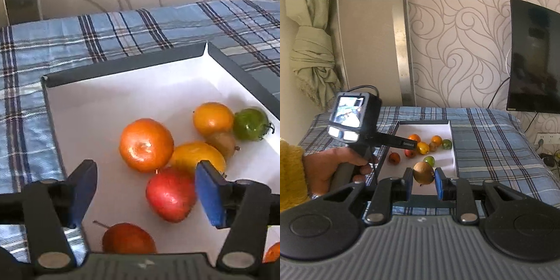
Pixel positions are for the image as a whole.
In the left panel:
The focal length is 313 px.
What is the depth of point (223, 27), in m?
0.43
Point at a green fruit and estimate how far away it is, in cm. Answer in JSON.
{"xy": [250, 124], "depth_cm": 24.5}
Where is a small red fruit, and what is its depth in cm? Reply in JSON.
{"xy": [127, 238], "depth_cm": 16.1}
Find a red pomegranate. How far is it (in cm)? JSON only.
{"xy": [171, 194], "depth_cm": 17.7}
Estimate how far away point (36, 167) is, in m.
0.24
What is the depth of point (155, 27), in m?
0.41
